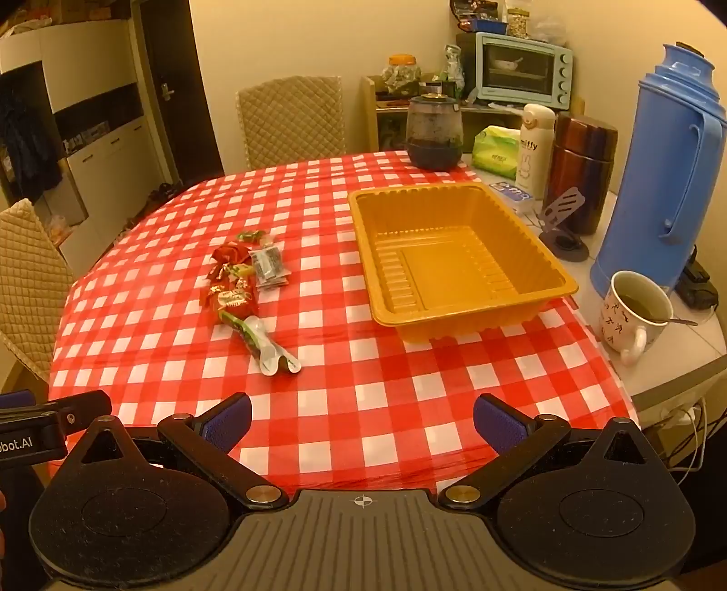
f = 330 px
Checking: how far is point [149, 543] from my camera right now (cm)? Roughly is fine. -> ~4cm
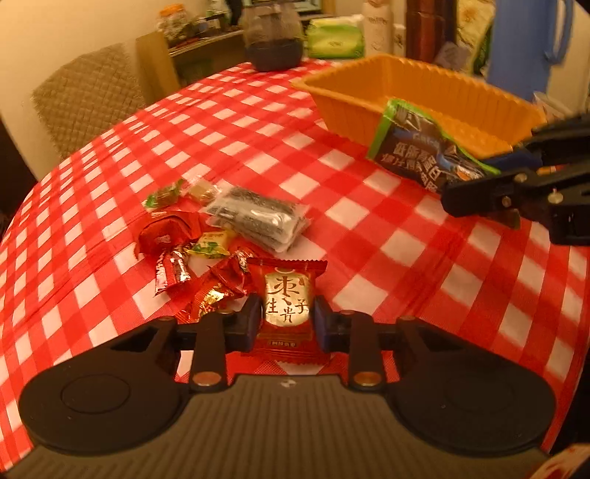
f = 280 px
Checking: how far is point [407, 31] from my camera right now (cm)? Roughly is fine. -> ~40cm
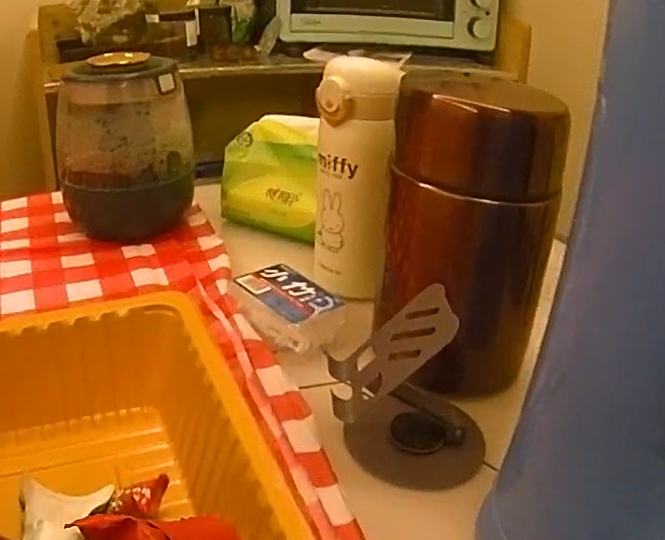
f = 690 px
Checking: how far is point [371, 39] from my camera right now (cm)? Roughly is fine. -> ~128cm
